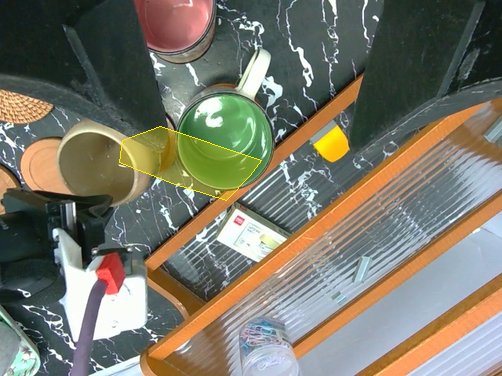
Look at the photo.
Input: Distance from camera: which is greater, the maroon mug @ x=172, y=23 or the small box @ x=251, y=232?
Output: The small box.
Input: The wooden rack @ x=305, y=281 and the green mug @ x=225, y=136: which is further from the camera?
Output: The green mug.
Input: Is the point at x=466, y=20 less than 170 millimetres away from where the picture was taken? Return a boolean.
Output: True
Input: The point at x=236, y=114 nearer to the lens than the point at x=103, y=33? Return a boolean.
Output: False
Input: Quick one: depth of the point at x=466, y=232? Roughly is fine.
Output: 339 millimetres.
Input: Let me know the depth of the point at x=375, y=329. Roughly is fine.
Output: 335 millimetres.
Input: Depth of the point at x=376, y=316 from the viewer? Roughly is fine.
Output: 349 millimetres.
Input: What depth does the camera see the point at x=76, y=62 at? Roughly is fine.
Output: 72 millimetres.
